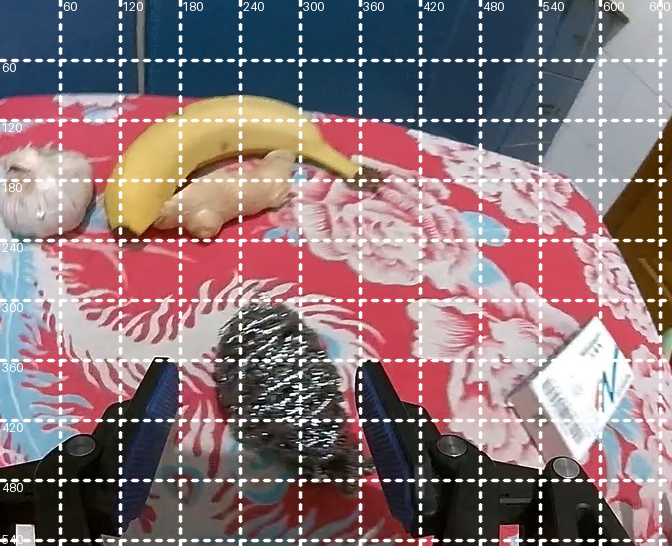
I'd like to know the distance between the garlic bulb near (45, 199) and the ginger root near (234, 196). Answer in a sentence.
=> The segment joining the garlic bulb near (45, 199) and the ginger root near (234, 196) has a length of 9.4 cm.
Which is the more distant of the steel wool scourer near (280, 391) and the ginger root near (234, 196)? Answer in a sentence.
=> Of the steel wool scourer near (280, 391) and the ginger root near (234, 196), the one with the larger depth is the ginger root.
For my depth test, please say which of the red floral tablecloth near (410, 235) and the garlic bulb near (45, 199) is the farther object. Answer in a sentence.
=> Of the red floral tablecloth near (410, 235) and the garlic bulb near (45, 199), the one with the larger depth is the red floral tablecloth.
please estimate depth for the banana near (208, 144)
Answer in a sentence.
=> The banana near (208, 144) has a depth from the camera of 21.0 cm.
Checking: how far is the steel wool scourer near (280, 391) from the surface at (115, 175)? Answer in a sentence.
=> The direct distance between the steel wool scourer near (280, 391) and the surface at (115, 175) works out to 13.1 cm.
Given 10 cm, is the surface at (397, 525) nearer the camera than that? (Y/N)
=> N
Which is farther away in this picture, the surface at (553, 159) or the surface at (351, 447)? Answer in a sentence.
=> Of the surface at (553, 159) and the surface at (351, 447), the one sitting further away is the surface at (553, 159).
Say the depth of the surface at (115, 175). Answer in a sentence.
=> The estimated depth of the surface at (115, 175) from the camera is 16.9 cm.
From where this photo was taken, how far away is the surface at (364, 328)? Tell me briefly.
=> The surface at (364, 328) sits 18.7 cm from the camera.
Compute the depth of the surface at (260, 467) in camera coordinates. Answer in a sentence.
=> Measured from the camera, the surface at (260, 467) is 13.6 cm away.
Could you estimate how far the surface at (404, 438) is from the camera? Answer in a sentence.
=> The camera is separated from the surface at (404, 438) by 8.4 cm.
